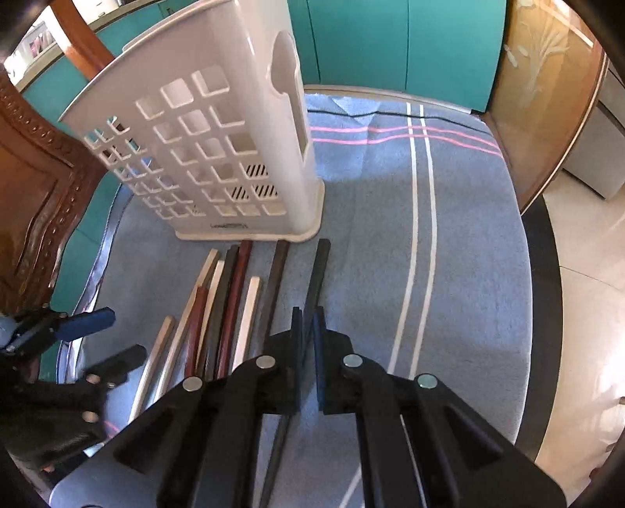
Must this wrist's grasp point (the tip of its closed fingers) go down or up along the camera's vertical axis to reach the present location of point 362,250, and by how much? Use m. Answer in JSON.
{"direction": "up", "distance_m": 0.039}

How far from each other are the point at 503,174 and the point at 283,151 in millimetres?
198

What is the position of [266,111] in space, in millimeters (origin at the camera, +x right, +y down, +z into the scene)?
(-18, -59, 87)

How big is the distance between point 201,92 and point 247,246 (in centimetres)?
12.0

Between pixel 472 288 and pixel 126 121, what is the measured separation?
22.9 centimetres

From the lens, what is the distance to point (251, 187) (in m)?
0.134

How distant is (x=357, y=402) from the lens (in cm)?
6.4

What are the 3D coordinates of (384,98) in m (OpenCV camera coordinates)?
(0.370, -0.760, 0.960)

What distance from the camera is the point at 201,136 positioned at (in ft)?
0.323

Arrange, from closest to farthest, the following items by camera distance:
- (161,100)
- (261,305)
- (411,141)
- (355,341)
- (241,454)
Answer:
(241,454)
(161,100)
(355,341)
(261,305)
(411,141)

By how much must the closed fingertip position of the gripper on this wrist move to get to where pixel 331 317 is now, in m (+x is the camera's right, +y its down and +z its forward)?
(0.013, 0.004, 0.020)

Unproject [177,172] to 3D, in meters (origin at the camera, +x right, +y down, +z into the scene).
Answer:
(-0.078, -0.049, 0.123)

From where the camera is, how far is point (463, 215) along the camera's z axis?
0.500 ft

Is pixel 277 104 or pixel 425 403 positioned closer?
pixel 425 403

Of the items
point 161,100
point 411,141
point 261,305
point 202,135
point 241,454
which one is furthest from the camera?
point 411,141

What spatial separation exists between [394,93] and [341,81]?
27.4 cm

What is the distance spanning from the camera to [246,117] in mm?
88

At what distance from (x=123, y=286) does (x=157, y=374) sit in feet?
0.321

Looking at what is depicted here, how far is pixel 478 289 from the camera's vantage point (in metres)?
0.131

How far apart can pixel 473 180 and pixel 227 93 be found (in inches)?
7.47

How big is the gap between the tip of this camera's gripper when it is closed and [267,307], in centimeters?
4.0

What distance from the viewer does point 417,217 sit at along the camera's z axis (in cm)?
16.2

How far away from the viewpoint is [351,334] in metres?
0.142

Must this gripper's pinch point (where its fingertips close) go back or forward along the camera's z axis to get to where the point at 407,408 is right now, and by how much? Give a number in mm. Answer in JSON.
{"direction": "back", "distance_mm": 67}

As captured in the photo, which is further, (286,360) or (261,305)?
(261,305)

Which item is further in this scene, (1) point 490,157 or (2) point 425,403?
(1) point 490,157

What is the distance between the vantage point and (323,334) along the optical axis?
0.324ft
